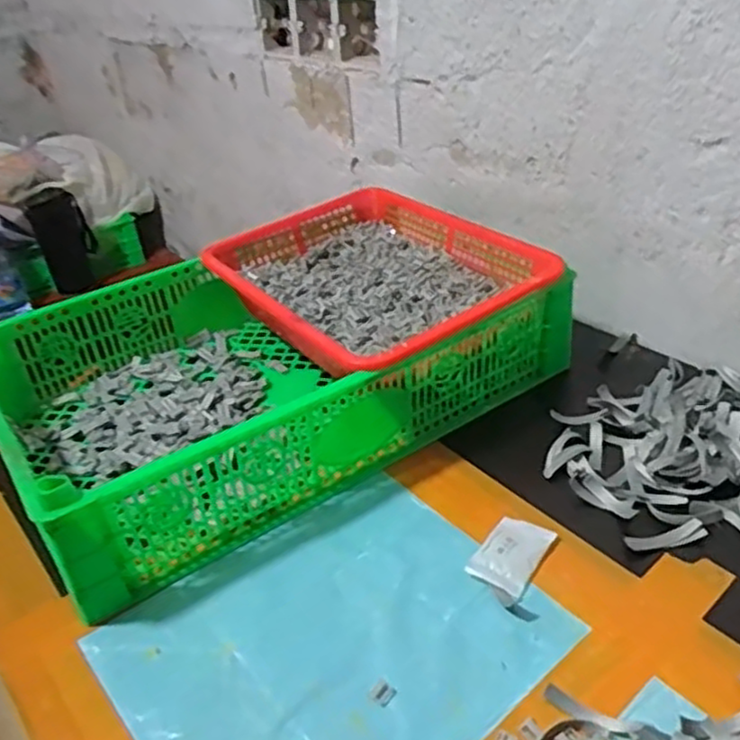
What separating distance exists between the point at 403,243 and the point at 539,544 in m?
0.371

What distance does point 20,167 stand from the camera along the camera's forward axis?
132.9 centimetres

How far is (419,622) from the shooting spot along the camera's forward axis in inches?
18.05

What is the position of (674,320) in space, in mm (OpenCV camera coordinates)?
(286, -47, 678)

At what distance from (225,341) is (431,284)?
0.721ft

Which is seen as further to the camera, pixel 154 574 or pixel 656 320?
pixel 656 320

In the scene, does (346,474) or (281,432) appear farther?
(346,474)

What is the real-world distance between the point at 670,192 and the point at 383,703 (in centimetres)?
49.2

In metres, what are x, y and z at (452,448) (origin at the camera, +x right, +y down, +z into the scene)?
(0.068, 0.065, 0.596)

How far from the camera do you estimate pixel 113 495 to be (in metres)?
0.439

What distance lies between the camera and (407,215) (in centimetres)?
78.6

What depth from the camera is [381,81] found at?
2.803 feet

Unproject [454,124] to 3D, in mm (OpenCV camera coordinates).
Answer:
(93, -271, 795)

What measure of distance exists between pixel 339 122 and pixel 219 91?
1.009 feet

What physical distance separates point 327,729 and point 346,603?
0.087 m

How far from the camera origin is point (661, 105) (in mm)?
602

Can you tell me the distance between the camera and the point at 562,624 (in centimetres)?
44.8

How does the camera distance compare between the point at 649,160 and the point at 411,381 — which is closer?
the point at 411,381

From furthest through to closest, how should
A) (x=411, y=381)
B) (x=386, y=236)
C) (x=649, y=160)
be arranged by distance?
(x=386, y=236) → (x=649, y=160) → (x=411, y=381)

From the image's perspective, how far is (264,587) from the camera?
0.490 meters

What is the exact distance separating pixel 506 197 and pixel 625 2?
23.0 centimetres

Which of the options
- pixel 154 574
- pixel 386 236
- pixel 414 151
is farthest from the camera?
pixel 414 151

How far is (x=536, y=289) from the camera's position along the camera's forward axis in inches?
23.72
